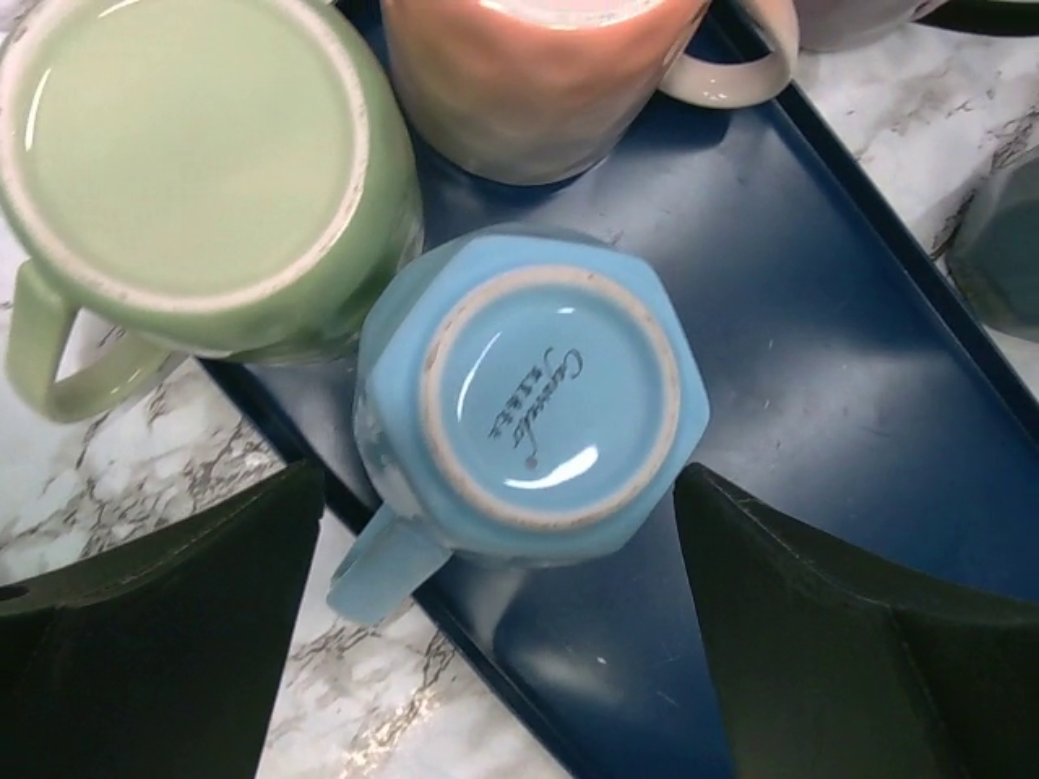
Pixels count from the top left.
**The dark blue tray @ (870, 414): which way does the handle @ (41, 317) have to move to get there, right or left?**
right

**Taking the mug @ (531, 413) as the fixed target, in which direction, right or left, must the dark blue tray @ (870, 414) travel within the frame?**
left

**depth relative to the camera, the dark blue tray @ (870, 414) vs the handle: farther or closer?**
farther

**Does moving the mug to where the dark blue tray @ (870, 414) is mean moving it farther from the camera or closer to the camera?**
farther

